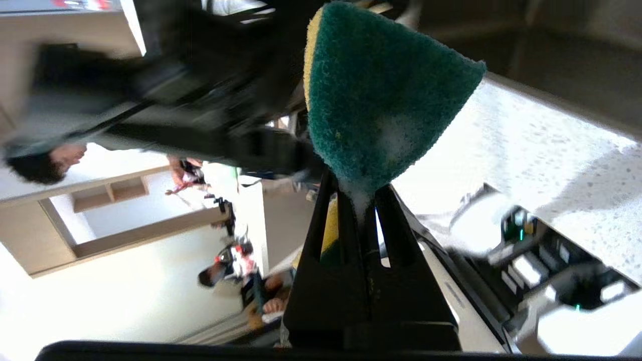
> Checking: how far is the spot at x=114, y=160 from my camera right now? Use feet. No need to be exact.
10
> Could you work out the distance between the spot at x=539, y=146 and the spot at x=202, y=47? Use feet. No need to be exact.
1
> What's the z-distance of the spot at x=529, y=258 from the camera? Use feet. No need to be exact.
3
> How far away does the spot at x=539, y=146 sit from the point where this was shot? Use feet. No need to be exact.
1
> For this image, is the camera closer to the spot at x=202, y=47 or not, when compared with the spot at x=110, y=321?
yes
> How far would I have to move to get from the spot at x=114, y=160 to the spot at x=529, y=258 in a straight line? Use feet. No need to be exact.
11
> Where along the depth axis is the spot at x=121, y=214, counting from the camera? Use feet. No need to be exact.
16
